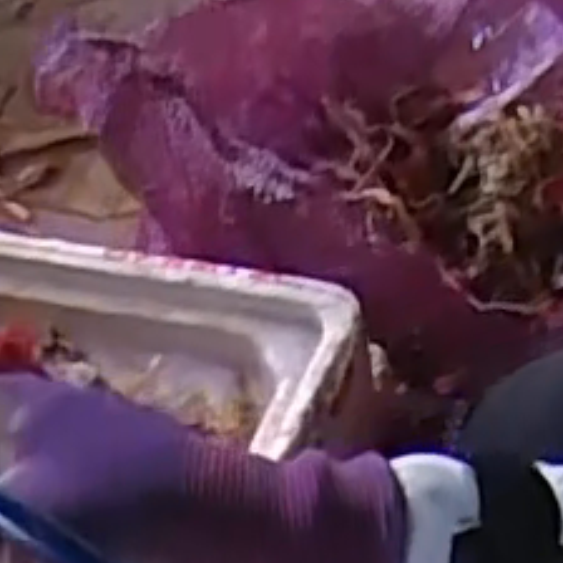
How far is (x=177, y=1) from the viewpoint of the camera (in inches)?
61.51

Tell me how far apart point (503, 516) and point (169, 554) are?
0.297 feet

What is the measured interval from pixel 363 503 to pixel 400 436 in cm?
28.9

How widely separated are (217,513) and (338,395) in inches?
8.18

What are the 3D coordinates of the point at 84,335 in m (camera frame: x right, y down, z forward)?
(-0.084, 0.023, 0.601)

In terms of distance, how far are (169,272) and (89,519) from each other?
0.881 feet

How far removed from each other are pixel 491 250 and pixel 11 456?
1.517ft

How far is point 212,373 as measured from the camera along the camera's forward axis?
22.87 inches

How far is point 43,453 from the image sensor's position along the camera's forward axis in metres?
0.35

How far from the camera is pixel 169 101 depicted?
2.330 feet

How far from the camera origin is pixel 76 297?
604 mm

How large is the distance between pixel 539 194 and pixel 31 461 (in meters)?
0.48

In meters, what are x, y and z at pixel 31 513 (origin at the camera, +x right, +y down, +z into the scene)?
(-0.057, 0.053, 0.323)

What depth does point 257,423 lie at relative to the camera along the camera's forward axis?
1.828 feet

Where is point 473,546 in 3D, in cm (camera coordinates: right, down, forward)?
(4.9, 6.8, 35.8)

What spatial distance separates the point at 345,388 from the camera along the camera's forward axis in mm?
545

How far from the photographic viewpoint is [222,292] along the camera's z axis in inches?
22.96

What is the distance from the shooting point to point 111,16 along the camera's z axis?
1.48m
